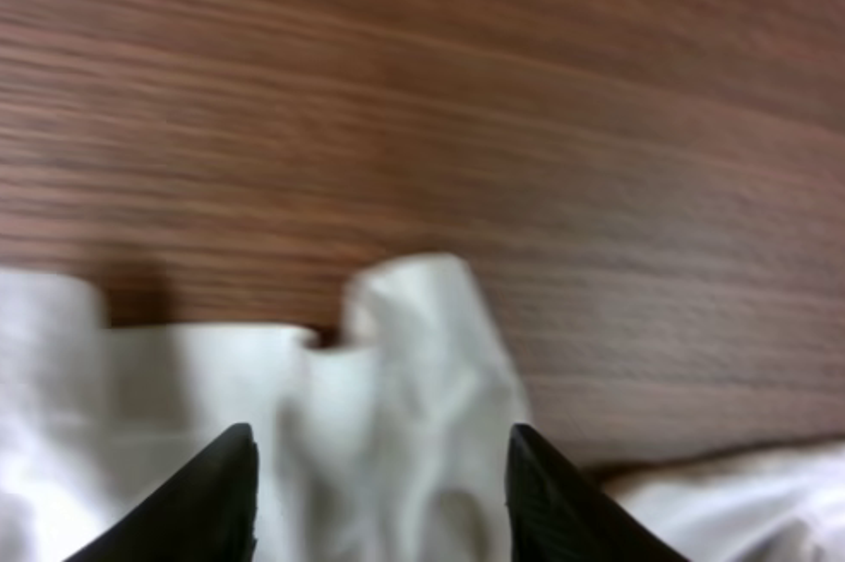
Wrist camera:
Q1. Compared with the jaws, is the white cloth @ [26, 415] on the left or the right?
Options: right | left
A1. left

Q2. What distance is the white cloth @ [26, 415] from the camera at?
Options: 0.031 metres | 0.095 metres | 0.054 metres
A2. 0.095 metres

